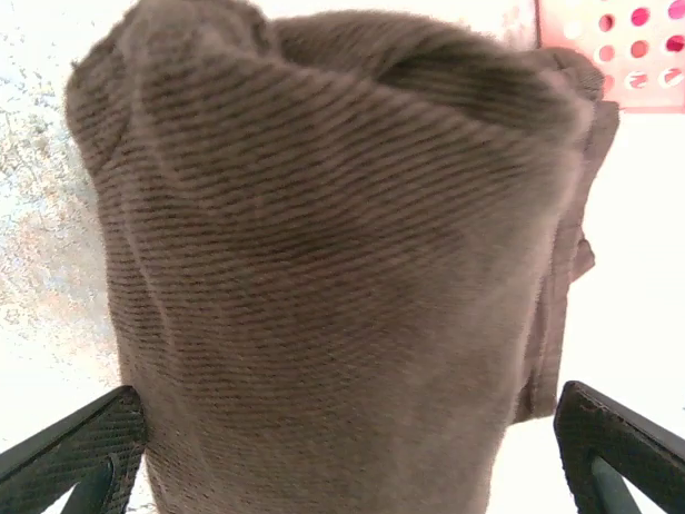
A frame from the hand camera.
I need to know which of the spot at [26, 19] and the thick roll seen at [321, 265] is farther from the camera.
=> spot at [26, 19]
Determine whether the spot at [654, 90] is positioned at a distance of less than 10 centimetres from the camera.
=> no
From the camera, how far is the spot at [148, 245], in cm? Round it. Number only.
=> 6
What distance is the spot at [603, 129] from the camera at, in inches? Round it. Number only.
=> 8
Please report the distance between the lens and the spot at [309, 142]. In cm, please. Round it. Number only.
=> 5
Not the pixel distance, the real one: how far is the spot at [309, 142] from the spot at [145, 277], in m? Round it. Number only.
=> 0.04
